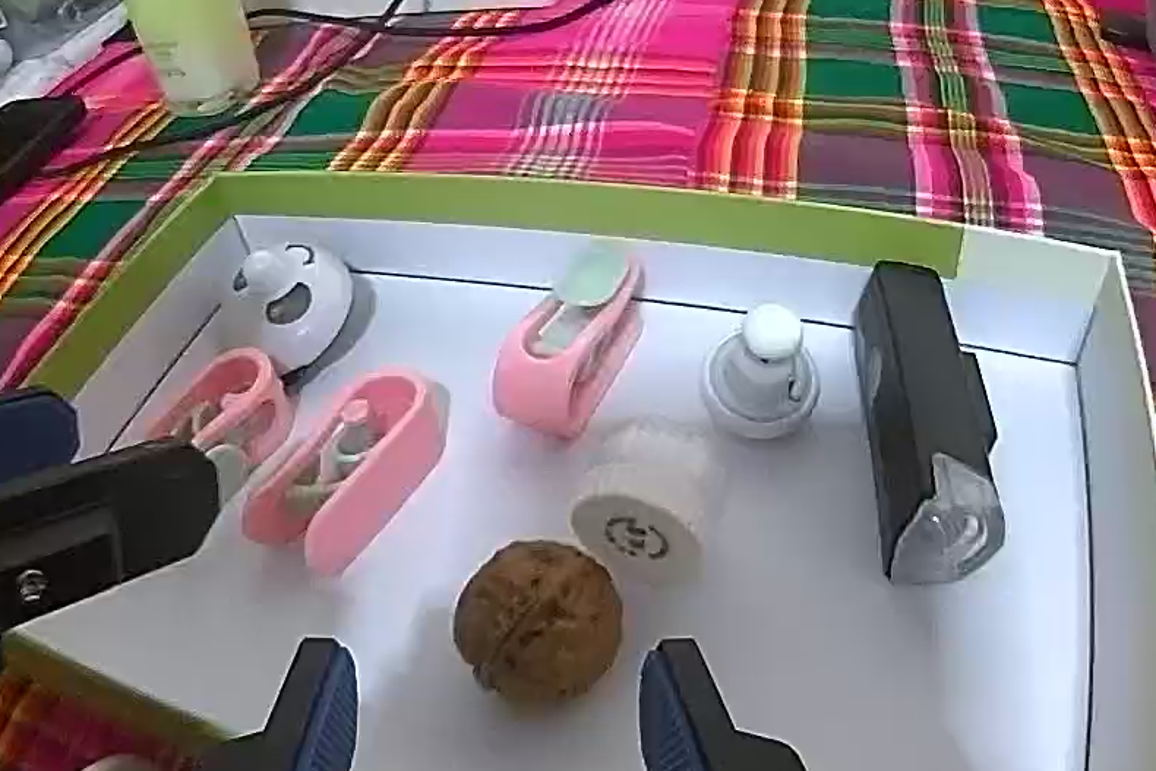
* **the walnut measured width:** 2.9 centimeters
